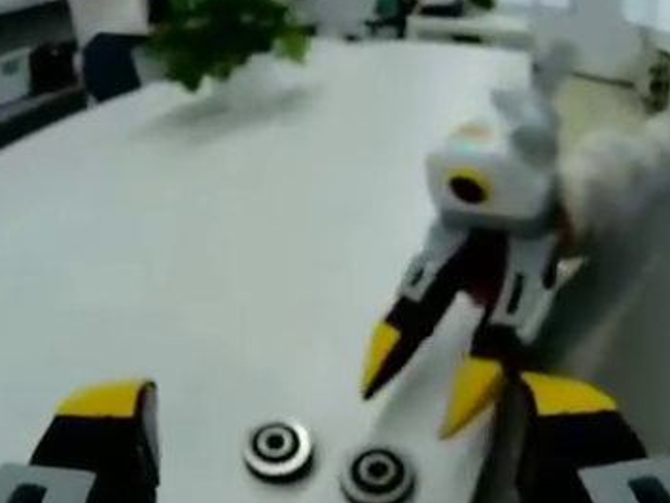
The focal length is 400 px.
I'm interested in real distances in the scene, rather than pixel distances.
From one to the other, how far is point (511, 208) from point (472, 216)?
1.24 inches

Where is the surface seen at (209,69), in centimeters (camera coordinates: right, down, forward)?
(-26.2, -37.1, 73.9)

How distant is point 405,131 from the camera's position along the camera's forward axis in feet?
2.26

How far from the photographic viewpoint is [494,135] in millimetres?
204

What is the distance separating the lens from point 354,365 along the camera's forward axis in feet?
0.97

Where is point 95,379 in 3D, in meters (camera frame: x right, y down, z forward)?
(-0.193, 0.112, 0.277)

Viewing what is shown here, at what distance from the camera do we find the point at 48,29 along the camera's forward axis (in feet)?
6.00

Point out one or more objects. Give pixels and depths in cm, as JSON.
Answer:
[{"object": "leafy green plant", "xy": [222, 33], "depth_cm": 67.7}]

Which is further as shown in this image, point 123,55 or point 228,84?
point 123,55

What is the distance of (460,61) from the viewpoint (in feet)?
4.12

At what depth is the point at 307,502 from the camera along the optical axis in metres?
0.21

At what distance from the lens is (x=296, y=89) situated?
3.173 feet

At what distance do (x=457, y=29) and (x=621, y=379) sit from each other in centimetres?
335.7

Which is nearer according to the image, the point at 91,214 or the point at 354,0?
the point at 91,214

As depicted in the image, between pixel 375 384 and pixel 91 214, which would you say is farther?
pixel 91 214

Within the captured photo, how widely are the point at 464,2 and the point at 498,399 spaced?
4.05m

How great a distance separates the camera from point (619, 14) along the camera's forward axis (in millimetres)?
3238

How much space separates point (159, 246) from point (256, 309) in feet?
0.53
